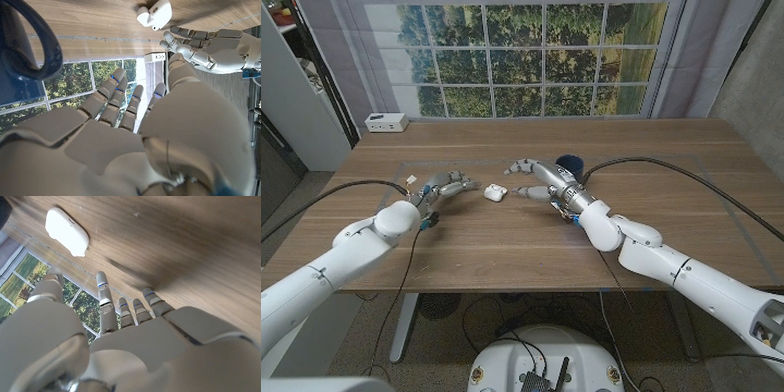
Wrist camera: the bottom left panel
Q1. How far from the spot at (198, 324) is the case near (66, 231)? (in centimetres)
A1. approx. 16.6 centimetres

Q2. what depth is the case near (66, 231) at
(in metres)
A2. approx. 0.147 metres

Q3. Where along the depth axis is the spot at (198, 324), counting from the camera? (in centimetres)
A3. approx. 6.9 centimetres

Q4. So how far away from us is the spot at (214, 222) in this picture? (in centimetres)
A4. approx. 8.1 centimetres

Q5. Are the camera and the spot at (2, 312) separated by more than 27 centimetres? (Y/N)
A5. Y

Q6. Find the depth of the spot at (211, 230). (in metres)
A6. approx. 0.086 metres

